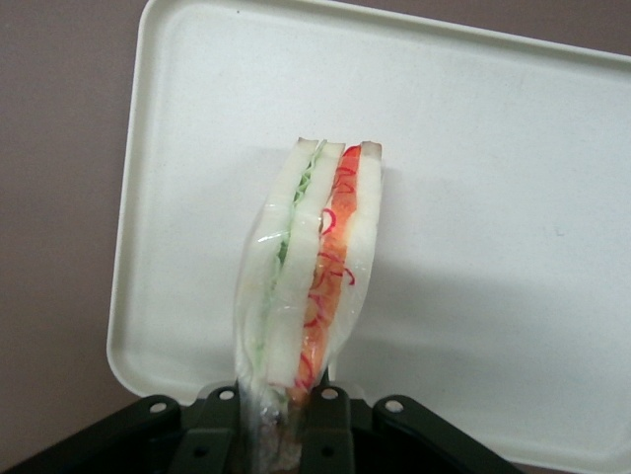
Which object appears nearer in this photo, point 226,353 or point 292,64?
point 292,64

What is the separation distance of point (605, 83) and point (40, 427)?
441 mm

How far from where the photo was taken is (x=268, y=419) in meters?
0.115

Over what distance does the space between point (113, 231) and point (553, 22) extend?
1.003 feet

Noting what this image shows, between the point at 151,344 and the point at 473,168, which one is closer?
the point at 473,168

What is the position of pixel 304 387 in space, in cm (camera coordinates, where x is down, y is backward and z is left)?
(4.4, -11.6, 0.4)

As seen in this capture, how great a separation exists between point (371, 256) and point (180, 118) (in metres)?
0.166

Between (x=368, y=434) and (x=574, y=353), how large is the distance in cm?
21.9

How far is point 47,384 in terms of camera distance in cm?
26.9

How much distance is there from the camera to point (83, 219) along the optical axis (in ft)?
0.827

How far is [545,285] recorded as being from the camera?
25.0cm

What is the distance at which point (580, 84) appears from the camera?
23.3cm

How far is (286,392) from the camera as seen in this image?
0.379 feet

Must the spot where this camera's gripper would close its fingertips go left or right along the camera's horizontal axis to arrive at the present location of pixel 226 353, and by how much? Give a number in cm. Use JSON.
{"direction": "left", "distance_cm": 5.0}

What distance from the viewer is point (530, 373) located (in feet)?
0.847

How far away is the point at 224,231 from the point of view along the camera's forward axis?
0.249 meters

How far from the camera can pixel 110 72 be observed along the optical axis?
238 millimetres

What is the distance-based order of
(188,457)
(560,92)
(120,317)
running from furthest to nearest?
(120,317) → (560,92) → (188,457)

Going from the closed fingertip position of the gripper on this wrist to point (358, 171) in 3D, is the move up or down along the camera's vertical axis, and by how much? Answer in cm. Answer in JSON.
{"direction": "up", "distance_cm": 8.3}

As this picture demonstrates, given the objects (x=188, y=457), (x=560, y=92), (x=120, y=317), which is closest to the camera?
(x=188, y=457)

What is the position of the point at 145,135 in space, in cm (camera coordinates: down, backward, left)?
(-6.7, -24.1, 10.9)

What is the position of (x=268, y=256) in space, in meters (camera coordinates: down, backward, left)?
(0.005, -0.138, 0.018)

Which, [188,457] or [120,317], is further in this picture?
[120,317]

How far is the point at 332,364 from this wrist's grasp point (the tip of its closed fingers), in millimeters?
101

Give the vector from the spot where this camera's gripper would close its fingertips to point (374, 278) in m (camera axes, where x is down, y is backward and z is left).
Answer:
(-0.028, -0.087, -0.049)

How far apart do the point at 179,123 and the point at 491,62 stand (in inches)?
7.71

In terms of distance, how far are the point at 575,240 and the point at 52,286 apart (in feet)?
1.145
